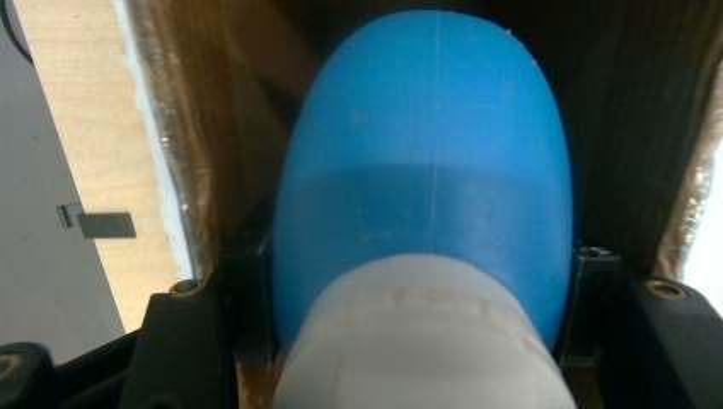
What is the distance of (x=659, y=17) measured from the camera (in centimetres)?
7.5

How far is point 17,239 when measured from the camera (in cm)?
91.4

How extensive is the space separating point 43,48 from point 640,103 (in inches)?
12.41

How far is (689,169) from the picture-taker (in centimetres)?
6.6

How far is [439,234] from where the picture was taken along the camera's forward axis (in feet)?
0.223

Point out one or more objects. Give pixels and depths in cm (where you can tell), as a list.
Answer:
- white collar [418, 341]
- box [222, 128]: 8.7 cm

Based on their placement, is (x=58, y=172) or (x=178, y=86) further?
(x=58, y=172)

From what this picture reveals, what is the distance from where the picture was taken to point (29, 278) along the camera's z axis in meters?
0.954

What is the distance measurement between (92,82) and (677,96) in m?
0.295

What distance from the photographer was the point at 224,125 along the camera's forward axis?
87mm

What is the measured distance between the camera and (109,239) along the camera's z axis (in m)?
0.281

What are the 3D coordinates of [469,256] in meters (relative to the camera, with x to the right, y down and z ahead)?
(0.020, 0.010, 0.068)

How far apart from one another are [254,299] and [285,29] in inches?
3.83

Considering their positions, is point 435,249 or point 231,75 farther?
point 231,75

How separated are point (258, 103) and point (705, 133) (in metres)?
0.101

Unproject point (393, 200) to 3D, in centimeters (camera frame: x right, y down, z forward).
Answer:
(0.6, -0.1, 6.8)

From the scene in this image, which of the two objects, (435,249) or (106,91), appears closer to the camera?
(435,249)

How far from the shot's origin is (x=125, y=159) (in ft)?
0.839
